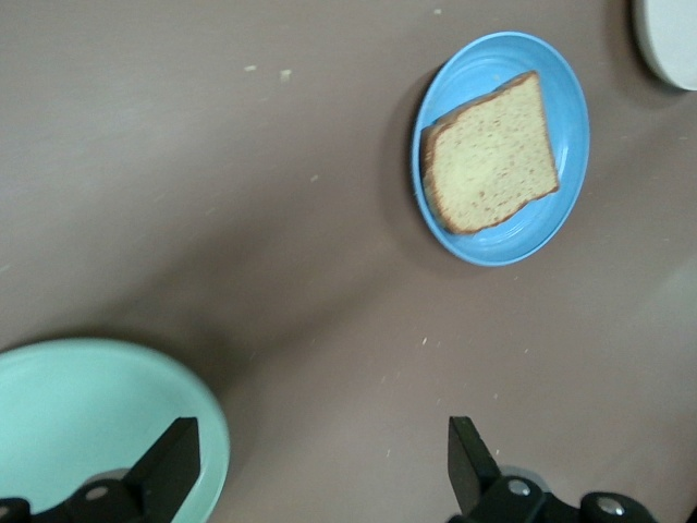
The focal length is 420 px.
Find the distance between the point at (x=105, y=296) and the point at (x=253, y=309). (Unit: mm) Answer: 103
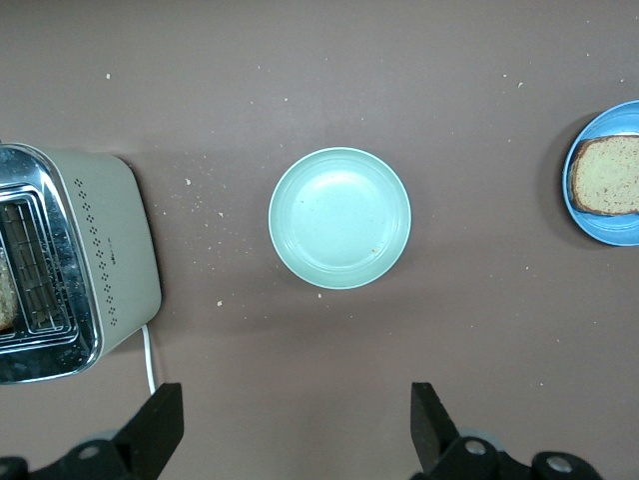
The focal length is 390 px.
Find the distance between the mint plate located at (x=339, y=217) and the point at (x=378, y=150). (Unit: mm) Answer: 109
